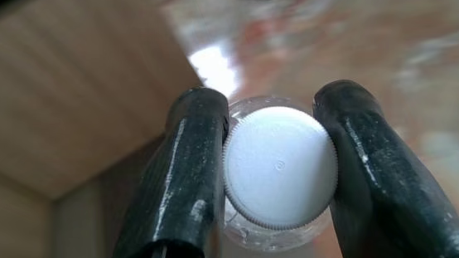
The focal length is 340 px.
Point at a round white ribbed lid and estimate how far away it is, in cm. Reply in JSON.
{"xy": [279, 152], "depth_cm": 8.0}
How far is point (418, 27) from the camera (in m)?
0.311
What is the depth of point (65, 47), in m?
0.963
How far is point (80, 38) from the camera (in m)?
0.967
